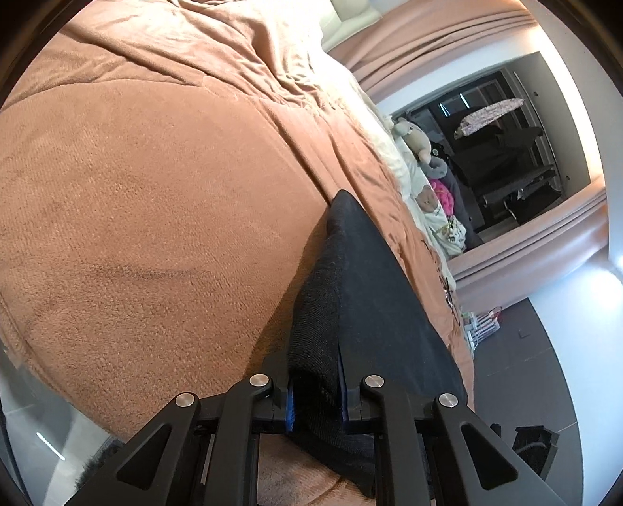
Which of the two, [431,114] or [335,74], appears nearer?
[335,74]

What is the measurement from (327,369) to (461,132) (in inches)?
84.56

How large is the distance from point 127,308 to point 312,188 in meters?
0.24

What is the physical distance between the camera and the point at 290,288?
163mm

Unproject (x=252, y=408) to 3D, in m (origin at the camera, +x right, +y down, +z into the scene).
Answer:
(-0.019, 0.048, 0.062)

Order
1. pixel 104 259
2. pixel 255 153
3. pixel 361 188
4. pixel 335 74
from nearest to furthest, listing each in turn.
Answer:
pixel 104 259
pixel 255 153
pixel 361 188
pixel 335 74

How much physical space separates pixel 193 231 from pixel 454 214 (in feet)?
6.62

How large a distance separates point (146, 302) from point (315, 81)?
2.166ft

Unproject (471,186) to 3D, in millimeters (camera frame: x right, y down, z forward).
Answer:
(1359, -590, 1700)

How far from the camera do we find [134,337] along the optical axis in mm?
69

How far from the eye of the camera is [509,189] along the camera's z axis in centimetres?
147.7

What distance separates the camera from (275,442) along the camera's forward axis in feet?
0.31

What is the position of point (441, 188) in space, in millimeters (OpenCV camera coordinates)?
(993, -510, 1629)

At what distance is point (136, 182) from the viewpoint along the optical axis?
9.6 cm

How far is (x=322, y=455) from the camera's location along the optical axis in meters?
0.10

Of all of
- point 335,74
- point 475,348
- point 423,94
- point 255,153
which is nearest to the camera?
point 255,153

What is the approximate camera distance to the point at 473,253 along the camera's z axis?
4.988 ft

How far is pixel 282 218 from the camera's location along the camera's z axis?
0.20 m

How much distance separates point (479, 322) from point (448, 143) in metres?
1.71

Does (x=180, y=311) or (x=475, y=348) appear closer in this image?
(x=180, y=311)

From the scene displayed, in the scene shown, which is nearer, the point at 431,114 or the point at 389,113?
the point at 389,113

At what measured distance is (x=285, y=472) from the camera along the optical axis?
8.6 cm

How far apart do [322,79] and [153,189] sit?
82.3cm
